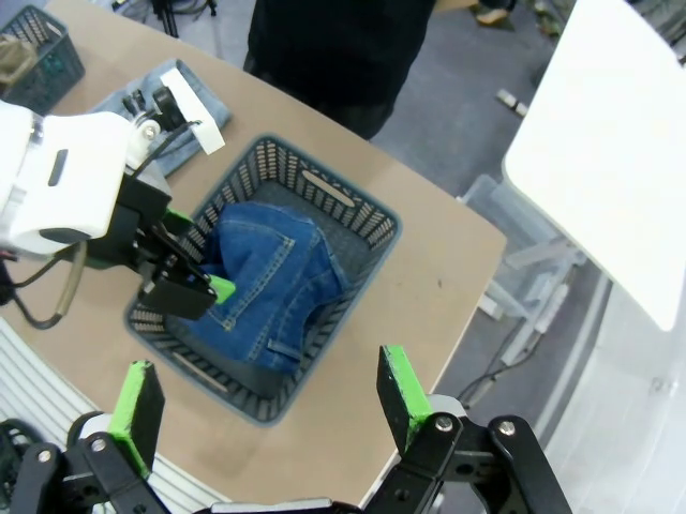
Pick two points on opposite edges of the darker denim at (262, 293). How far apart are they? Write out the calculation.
Real size ~ 19.0 cm
Edge pixels: (230, 357), (301, 217)
Apparent size = sqrt((301 - 230)**2 + (357 - 217)**2) = 157 px
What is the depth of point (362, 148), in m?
0.621
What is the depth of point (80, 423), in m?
0.589
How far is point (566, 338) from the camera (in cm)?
158.5
